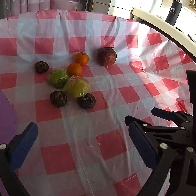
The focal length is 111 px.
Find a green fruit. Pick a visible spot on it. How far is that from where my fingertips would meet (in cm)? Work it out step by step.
Where the fingertips would meet: pixel (83, 121), depth ≈ 13.1 cm
Green fruit: pixel (58, 79), depth ≈ 26.7 cm
Ahead = object depth − fingertip depth = 26.7 − 13.1 = 13.6 cm
Right of the fingertips ≈ -6.3 cm
Down from the fingertips ≈ -6.8 cm
Distance = √(ahead² + right² + down²) = √(13.6² + (-6.3)² + (-6.8)²) = 16.5 cm
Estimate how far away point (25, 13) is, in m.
0.203
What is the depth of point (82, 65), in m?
0.342
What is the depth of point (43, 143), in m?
0.190
